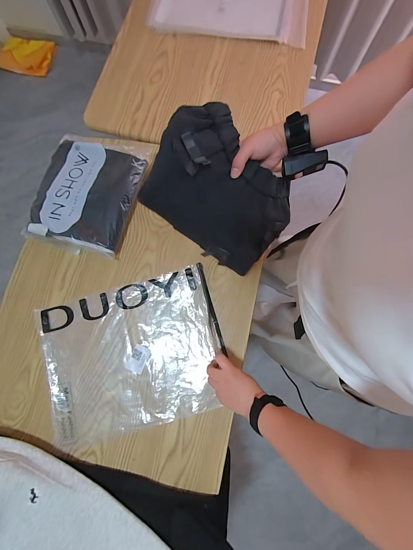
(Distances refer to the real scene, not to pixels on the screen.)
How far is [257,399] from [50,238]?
58.9 cm

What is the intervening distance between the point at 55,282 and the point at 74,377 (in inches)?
9.01

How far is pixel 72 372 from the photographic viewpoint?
0.53 m

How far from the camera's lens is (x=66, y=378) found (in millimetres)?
528

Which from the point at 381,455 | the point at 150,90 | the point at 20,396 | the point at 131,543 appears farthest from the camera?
the point at 150,90

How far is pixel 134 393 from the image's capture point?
51.9cm

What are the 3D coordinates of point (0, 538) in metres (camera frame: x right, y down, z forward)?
(-0.371, 0.473, 0.419)

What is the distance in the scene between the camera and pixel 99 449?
19.77 inches

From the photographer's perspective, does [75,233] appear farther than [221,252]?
Yes

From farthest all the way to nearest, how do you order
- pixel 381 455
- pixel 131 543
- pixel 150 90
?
pixel 150 90
pixel 131 543
pixel 381 455

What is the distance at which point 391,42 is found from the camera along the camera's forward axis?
3.920 ft

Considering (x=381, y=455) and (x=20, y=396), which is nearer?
(x=381, y=455)

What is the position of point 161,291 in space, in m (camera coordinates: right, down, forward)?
(-0.108, 0.040, 0.561)

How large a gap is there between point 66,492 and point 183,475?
8.77 inches

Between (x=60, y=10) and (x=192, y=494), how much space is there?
229.0cm

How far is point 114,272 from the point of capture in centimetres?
57.0

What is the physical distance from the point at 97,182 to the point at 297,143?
453 mm

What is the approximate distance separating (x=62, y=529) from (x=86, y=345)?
32.8 centimetres

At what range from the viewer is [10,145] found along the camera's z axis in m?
1.50

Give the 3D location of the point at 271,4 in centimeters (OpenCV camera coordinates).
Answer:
(20.8, -86.5, 74.5)

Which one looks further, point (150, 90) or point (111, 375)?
point (150, 90)

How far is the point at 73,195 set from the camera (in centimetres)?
55.5

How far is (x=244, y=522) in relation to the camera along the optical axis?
1.08 m
